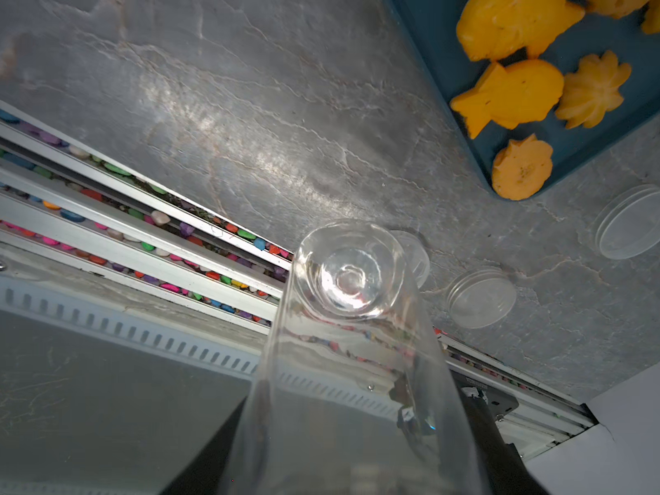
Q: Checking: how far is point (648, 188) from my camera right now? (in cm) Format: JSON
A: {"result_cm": 20.9}
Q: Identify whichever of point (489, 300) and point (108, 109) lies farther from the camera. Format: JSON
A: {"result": "point (489, 300)"}
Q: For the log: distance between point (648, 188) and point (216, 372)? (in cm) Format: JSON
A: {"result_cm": 43.7}
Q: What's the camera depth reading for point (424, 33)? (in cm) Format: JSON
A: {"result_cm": 15.1}
